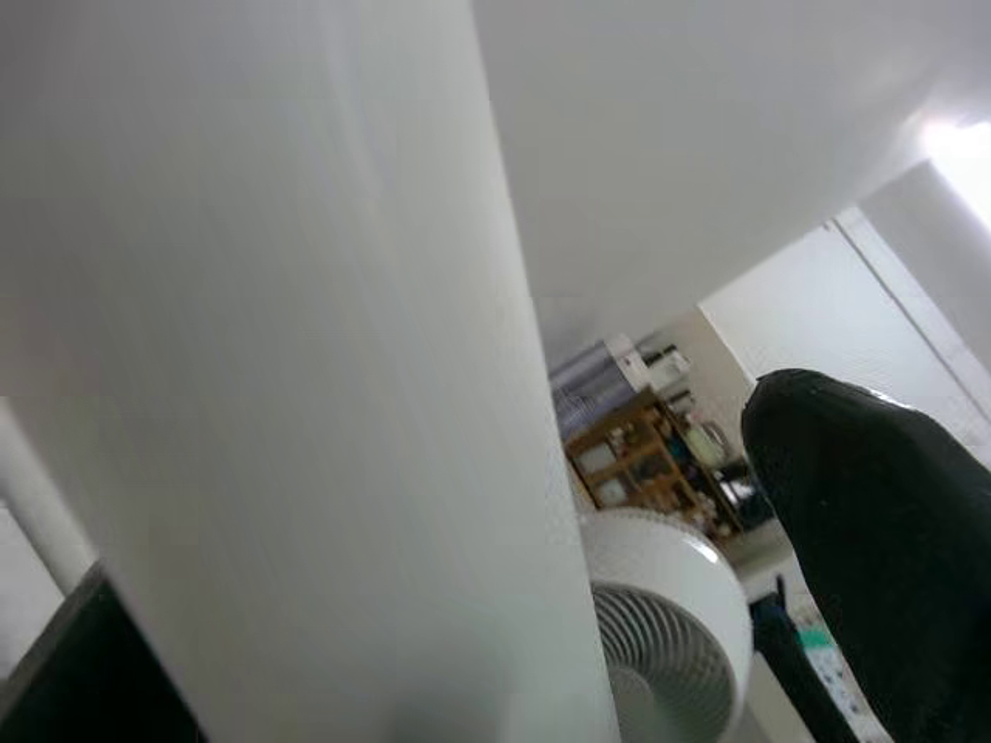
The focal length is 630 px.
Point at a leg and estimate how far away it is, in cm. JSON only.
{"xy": [296, 356], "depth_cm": 5.5}
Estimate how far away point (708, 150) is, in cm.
79.6
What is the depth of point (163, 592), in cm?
6.3
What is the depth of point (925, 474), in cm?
6.4
